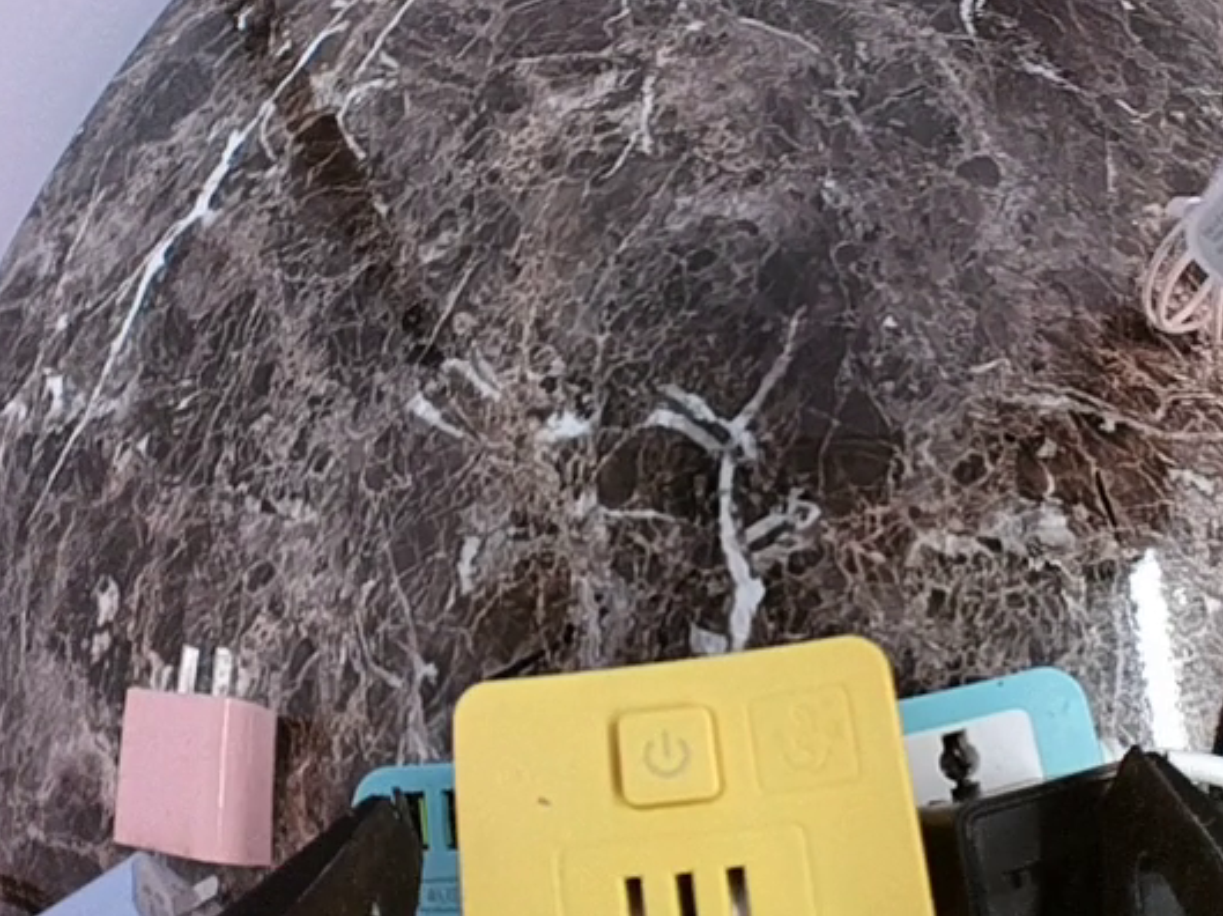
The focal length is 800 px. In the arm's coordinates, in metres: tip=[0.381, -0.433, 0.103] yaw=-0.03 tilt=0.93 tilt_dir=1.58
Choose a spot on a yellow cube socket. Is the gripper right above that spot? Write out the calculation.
Yellow cube socket: at (694, 815)
Spot straight below the gripper: (728, 845)
Error right in the image ≈ -0.004 m
Error up in the image ≈ 0.004 m
Image right, in the arm's axes = (cos(yaw), sin(yaw)) = (cos(-0.03), sin(-0.03)) = (1.000, -0.030)
Image up, in the arm's axes = (-sin(yaw), cos(yaw)) = (0.030, 1.000)
Move = error right * image right + error up * image up = -0.004 * (1.000, -0.030) + 0.004 * (0.030, 1.000) = (-0.004, 0.004) m
New position = tip + move = (0.381, -0.433) + (-0.004, 0.004) = (0.377, -0.429) m
Length of the move = sqrt((-0.004)^2 + 0.004^2) = 0.006 m
Lined up (within 0.02 m)? 0.006 < 0.02, so yes
